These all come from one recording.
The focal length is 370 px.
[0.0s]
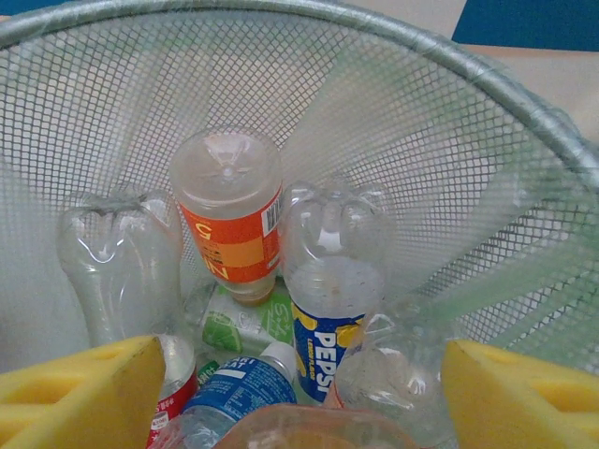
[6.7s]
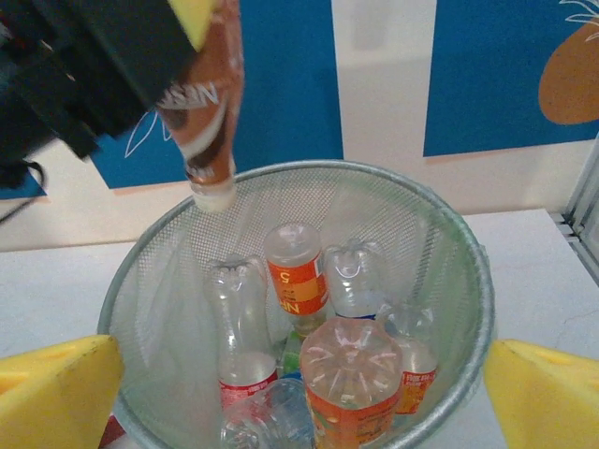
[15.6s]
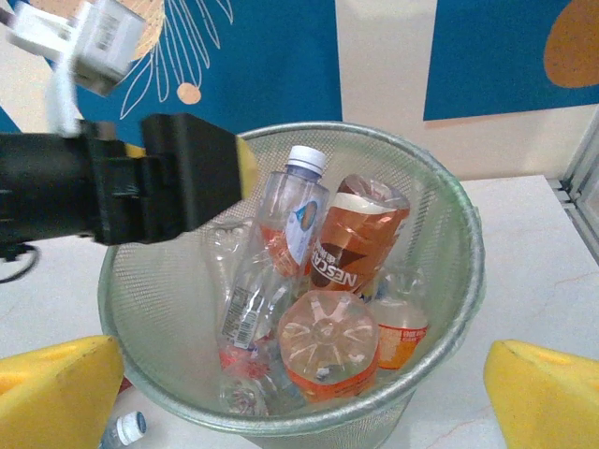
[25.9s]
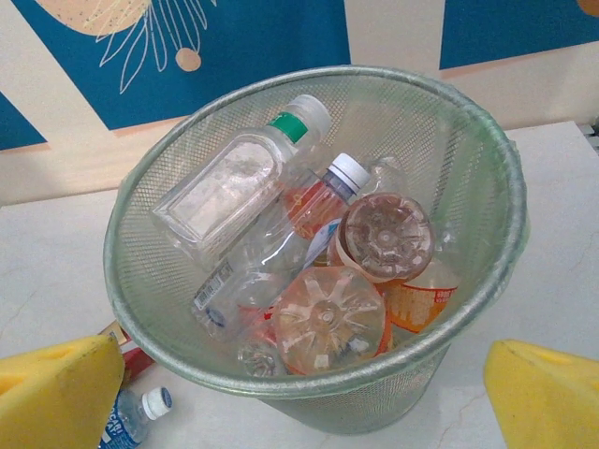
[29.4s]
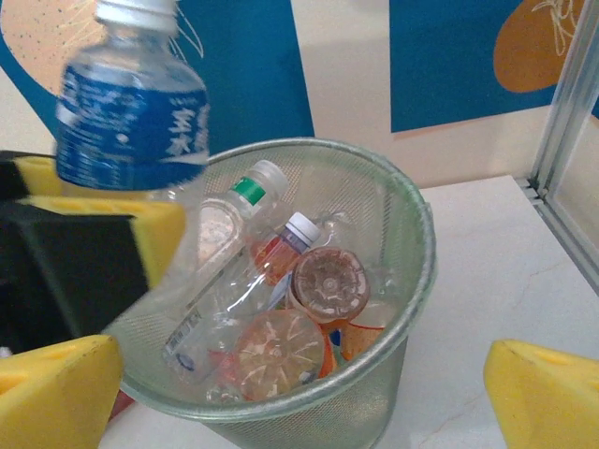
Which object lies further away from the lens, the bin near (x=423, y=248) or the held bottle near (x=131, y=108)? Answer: The more distant is the bin.
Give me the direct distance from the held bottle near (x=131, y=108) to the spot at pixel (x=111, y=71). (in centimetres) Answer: Close to 1.6 centimeters.
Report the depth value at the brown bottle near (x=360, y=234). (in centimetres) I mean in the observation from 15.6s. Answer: 27.3 centimeters or so.
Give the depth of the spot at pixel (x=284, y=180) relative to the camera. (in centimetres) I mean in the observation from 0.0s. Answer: Its depth is about 20.6 centimeters.
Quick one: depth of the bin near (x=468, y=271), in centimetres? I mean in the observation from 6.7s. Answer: That's 24.0 centimeters.
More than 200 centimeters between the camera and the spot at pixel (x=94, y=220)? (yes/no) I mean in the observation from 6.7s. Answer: no
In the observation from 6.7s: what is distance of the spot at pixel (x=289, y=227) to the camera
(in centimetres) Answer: The spot at pixel (x=289, y=227) sits about 37.2 centimeters away.
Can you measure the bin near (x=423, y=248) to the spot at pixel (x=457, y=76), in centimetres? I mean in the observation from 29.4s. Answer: Somewhere around 40.8 centimeters.
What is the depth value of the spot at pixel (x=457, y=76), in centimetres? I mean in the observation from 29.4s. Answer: It's roughly 53.9 centimeters from the lens.
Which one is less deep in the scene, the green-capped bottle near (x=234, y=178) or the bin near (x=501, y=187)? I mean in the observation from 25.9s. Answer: Looks like the bin.
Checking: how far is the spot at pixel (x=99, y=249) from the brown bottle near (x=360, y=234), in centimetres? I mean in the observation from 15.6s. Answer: Looks like 56.7 centimeters.
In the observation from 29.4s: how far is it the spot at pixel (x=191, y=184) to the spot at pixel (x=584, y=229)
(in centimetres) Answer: Straight line: 64.6 centimeters.
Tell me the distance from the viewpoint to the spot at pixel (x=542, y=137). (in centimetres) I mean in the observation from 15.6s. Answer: About 58.3 centimeters from the camera.
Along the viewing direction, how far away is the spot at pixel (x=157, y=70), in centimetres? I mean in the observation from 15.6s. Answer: Somewhere near 52.9 centimeters.
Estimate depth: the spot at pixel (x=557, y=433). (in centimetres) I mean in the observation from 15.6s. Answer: Looks like 6.9 centimeters.
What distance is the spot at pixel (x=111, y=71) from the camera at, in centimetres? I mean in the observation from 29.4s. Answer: That's 14.6 centimeters.
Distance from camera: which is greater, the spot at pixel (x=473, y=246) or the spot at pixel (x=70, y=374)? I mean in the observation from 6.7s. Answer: It's the spot at pixel (x=473, y=246).
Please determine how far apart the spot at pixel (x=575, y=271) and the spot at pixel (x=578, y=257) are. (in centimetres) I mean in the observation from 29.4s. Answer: 5.1 centimeters or so.
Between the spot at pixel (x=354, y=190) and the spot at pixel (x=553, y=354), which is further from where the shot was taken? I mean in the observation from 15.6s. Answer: The spot at pixel (x=354, y=190) is more distant.
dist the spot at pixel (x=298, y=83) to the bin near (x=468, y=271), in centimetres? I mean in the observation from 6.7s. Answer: Best guess: 36.7 centimeters.
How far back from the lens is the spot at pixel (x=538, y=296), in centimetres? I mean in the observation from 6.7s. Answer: That's 51.3 centimeters.
